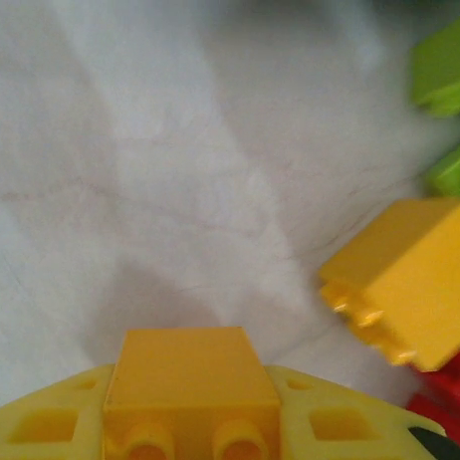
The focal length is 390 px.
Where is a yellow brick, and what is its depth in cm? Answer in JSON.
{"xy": [192, 403], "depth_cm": 6.6}
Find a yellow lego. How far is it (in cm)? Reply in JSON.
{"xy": [420, 281], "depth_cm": 10.5}
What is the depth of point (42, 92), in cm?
12.1
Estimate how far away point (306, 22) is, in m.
0.13
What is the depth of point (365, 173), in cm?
13.3
